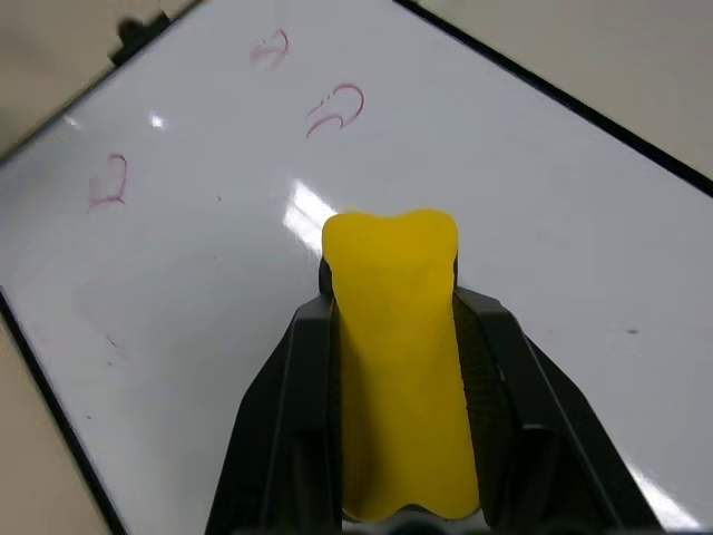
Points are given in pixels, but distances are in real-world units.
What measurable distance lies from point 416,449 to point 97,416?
0.111 m

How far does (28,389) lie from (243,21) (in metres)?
0.171

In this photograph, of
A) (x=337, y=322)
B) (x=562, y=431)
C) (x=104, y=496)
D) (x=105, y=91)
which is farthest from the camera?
(x=105, y=91)

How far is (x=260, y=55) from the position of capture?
18.7 cm

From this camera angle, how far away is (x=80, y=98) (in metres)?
0.199

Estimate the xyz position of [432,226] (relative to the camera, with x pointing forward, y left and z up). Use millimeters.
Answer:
(105, -20, 10)

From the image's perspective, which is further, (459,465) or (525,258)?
(525,258)

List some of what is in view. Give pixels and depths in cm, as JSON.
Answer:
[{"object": "eraser", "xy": [399, 357], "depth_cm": 8.8}]

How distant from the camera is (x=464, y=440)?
0.082m

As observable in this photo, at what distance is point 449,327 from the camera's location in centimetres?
9.2

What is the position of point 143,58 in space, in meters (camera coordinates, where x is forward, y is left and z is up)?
(0.199, 0.095, 0.095)

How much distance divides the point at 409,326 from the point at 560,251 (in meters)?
0.068

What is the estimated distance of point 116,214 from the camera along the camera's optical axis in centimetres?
17.2

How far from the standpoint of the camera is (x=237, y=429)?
63 millimetres

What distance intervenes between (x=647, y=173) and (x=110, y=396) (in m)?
0.186

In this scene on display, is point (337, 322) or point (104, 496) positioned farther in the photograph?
point (104, 496)

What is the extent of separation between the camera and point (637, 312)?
0.122m

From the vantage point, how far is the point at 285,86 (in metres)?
0.178
